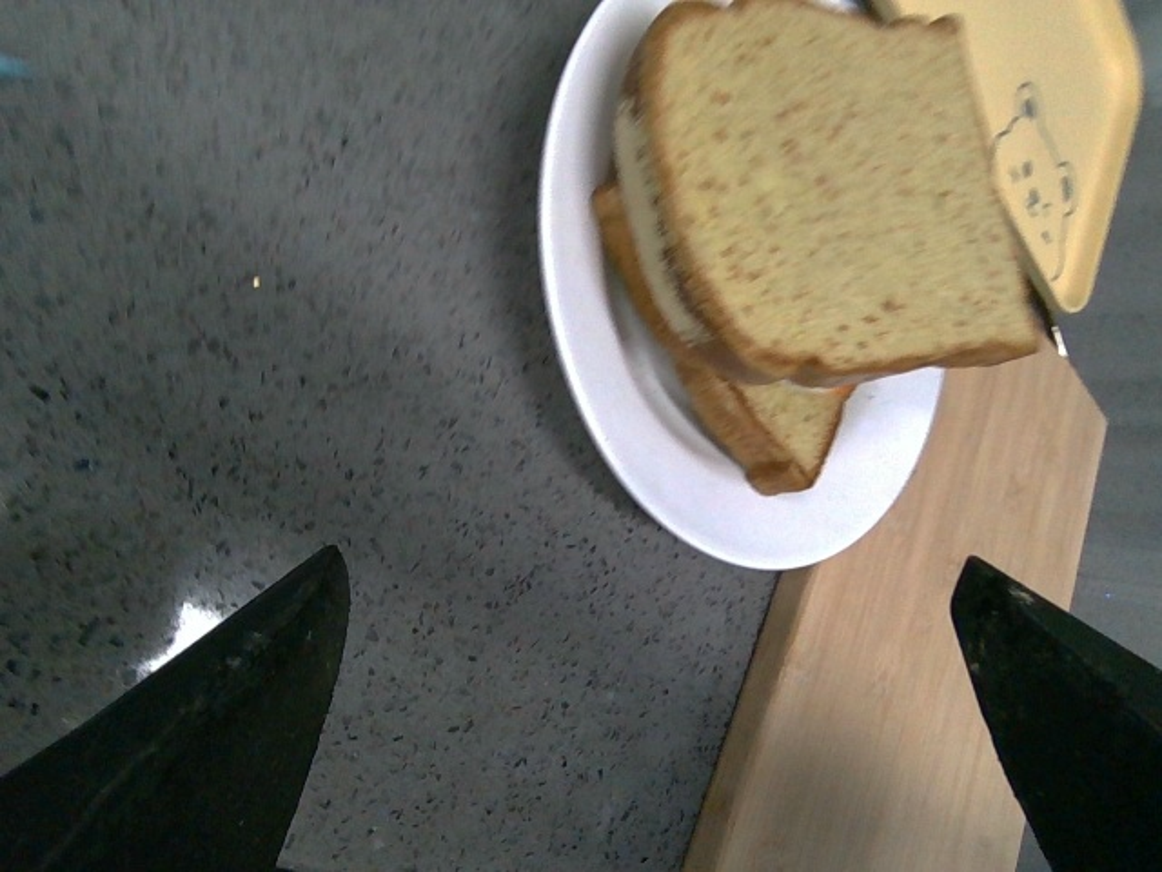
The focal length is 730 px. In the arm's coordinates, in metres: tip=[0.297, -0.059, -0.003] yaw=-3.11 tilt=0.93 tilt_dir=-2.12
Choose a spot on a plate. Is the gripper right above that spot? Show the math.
Plate: at (625, 427)
Going straight down, the gripper lands at: (373, 582)
Error right in the image ≈ 0.054 m
Error up in the image ≈ 0.042 m
Image right, in the arm's axes = (cos(yaw), sin(yaw)) = (cos(-3.11), sin(-3.11)) = (-1.000, -0.032)
Image up, in the arm's axes = (-sin(yaw), cos(yaw)) = (0.032, -1.000)
Move = error right × image right + error up × image up = 0.054 × (-1.000, -0.032) + 0.042 × (0.032, -1.000) = (-0.053, -0.044) m
Goal = tip + move = (0.297, -0.059) + (-0.053, -0.044) = (0.244, -0.103) m
Distance to move = √((-0.053)² + (-0.044)²) = 0.069 m
Lined up (within 0.02 m)? 0.069 ≥ 0.02, so no
